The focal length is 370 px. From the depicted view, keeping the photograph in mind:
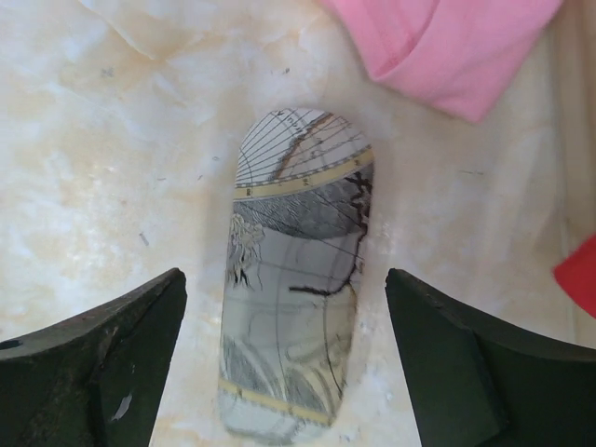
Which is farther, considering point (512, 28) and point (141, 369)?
point (512, 28)

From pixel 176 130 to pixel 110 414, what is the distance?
5.22 inches

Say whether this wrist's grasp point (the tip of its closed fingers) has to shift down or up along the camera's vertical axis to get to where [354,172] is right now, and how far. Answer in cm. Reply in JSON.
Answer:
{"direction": "up", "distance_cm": 4.3}

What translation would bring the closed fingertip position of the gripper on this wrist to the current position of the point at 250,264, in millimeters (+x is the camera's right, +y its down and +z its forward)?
(-16, -4, 2)

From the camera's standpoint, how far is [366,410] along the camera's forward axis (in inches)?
8.01

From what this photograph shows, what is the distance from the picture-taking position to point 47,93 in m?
0.177

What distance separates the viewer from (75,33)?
17.3 centimetres

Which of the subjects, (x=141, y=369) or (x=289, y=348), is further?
(x=289, y=348)

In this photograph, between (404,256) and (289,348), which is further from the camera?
(404,256)

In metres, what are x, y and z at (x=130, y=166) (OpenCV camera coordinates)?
(-0.084, -0.030, 0.182)

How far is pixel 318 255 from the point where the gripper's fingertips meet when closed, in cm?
1.5

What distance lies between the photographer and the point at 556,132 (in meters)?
0.179

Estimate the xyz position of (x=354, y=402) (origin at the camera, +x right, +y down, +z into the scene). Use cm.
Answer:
(3.2, 9.8, 20.3)

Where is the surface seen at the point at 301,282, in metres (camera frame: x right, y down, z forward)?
(0.001, 0.023, 0.153)

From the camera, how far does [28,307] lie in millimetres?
193

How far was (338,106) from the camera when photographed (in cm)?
17.8

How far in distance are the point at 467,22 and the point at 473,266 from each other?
116 millimetres

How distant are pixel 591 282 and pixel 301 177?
0.421 feet

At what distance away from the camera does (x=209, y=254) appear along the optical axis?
7.46 inches

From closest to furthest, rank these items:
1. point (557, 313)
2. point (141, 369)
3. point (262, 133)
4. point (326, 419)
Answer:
point (141, 369)
point (262, 133)
point (326, 419)
point (557, 313)

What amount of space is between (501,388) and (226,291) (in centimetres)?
11.3

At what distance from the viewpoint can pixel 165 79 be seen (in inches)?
6.93

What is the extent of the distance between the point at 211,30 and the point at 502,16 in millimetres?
129

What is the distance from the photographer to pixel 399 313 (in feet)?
0.438

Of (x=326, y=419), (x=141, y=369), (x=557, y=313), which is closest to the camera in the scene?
(x=141, y=369)

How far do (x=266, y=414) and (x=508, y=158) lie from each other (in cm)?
17.1

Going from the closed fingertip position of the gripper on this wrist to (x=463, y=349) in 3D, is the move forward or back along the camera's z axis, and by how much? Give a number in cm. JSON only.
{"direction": "back", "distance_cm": 6.4}
